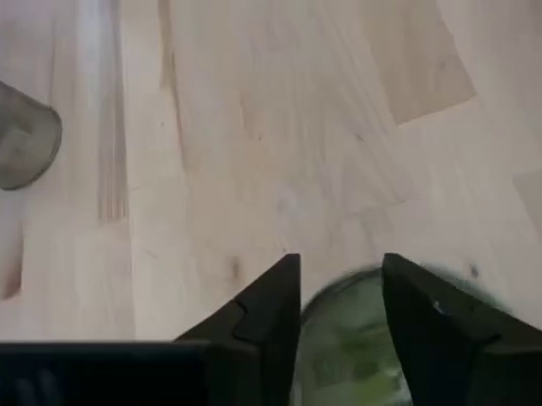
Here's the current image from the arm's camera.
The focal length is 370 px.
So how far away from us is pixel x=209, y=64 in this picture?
It's about 28.2 centimeters away.

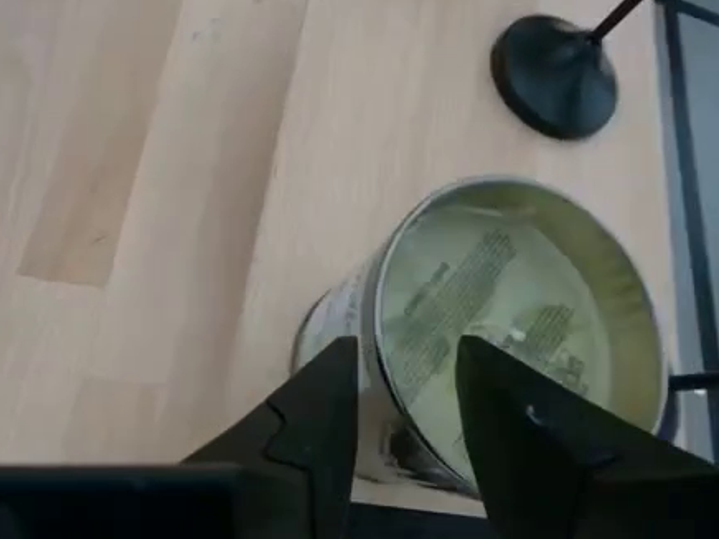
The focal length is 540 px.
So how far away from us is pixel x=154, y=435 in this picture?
It's about 31.4 centimeters away.

